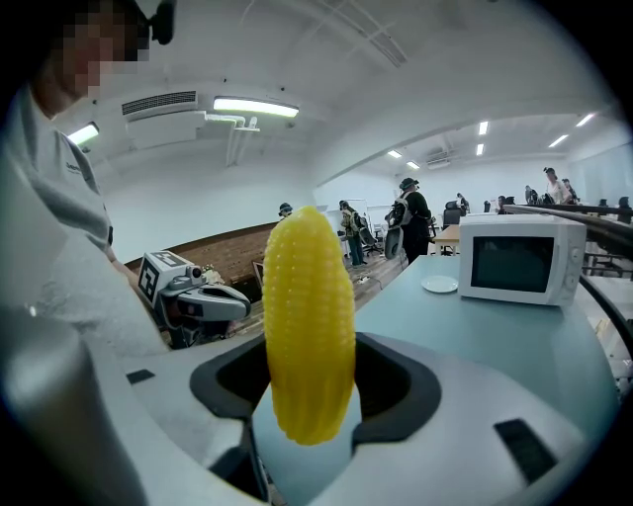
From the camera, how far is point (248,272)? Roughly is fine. 285 centimetres
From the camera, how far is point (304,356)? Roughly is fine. 6 centimetres
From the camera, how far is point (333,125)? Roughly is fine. 239 centimetres
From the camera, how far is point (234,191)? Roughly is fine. 254 centimetres
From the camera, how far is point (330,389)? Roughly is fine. 6 centimetres
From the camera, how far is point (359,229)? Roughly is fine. 322 centimetres
